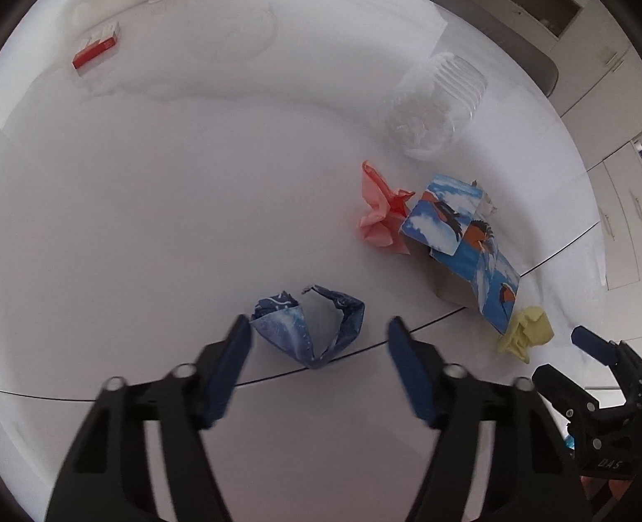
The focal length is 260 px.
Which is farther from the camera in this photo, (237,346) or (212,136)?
(212,136)

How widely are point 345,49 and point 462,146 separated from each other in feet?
0.541

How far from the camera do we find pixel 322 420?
122 mm

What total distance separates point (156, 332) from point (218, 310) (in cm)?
4.1

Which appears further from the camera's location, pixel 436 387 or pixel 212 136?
pixel 212 136

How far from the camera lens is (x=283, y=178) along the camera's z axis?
0.154 metres

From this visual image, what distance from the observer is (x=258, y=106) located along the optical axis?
168mm

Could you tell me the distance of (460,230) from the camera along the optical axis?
4.35 inches

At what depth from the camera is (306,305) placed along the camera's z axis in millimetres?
137

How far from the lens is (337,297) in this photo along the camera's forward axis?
0.123 metres

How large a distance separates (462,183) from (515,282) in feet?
0.285

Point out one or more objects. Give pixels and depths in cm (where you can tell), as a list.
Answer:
- clear plastic container [437,104]
- pink crumpled paper [381,209]: 13.7 cm
- crumpled dark blue paper [308,328]

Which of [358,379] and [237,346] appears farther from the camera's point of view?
[358,379]

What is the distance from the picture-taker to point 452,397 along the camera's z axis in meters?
0.063

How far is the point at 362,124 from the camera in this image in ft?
0.585

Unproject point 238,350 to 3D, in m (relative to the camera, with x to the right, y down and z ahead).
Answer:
(-0.033, 0.036, 0.095)

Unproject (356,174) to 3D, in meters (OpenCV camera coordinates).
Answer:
(0.024, -0.058, 0.164)

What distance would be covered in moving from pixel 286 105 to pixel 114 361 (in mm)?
217
